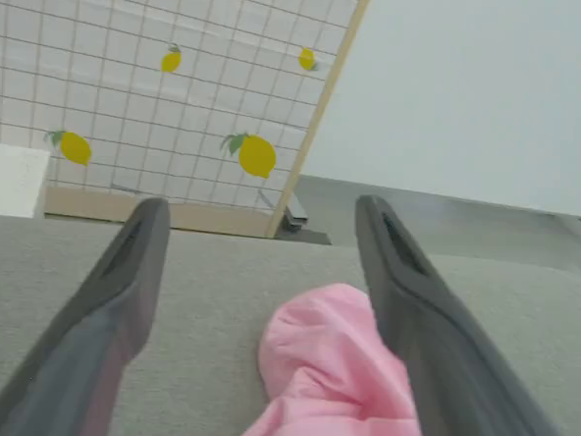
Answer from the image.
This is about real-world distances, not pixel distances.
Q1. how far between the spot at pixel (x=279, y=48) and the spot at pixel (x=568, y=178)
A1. About 111.0 cm

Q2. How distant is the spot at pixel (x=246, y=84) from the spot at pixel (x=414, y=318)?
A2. About 78.9 cm

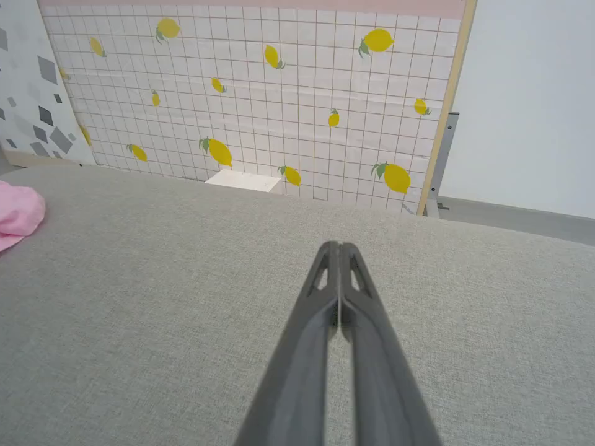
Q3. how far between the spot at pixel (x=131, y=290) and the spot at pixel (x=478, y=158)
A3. About 101.8 cm

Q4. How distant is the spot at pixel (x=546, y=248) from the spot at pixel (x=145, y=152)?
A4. About 121.6 cm

